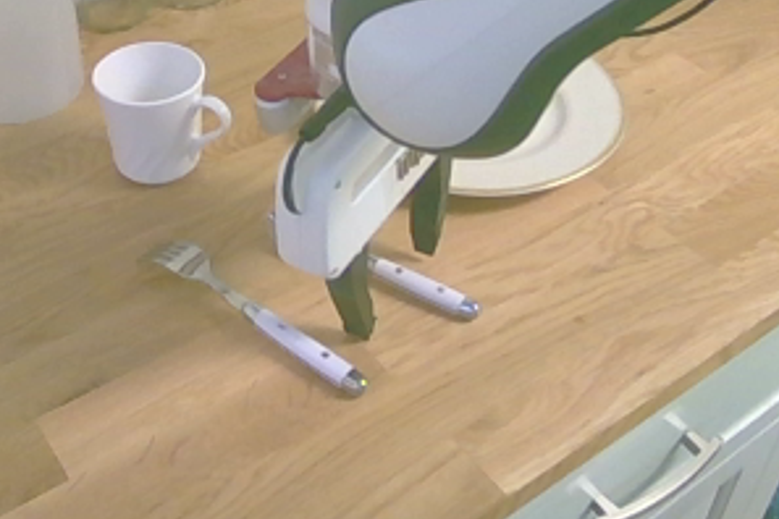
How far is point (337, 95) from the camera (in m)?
0.554
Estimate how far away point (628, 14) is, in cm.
36.2
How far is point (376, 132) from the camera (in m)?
0.563
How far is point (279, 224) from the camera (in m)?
0.563
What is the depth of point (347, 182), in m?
0.550
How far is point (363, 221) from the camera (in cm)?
58.1
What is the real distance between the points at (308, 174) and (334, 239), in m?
0.042
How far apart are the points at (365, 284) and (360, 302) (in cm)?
1.5
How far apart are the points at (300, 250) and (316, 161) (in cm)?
5.4
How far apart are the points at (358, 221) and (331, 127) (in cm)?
6.0
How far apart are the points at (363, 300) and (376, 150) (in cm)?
11.1
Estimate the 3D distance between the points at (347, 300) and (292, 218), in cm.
11.1
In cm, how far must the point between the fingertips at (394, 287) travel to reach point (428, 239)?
4.2
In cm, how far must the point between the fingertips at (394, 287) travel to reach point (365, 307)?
6.4
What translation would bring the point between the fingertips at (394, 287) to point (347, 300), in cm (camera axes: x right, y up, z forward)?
-3.5, 0.0, -5.4
